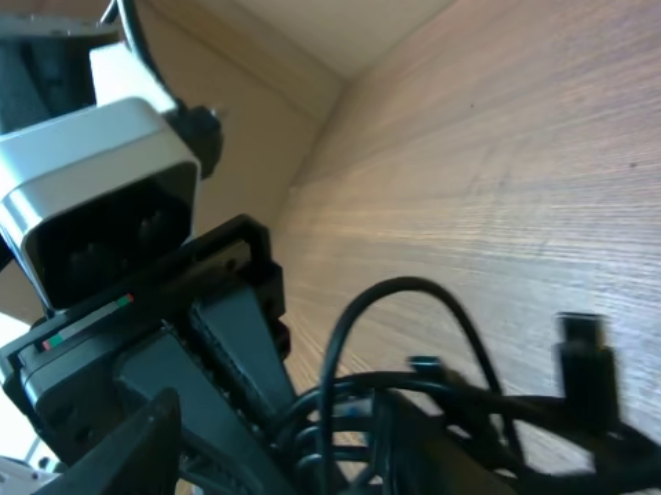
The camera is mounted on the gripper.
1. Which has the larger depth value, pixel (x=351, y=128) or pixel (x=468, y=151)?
pixel (x=351, y=128)
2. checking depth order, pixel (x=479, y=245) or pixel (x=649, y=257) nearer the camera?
pixel (x=649, y=257)
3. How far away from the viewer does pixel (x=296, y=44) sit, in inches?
36
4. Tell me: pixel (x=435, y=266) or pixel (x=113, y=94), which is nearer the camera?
pixel (x=113, y=94)
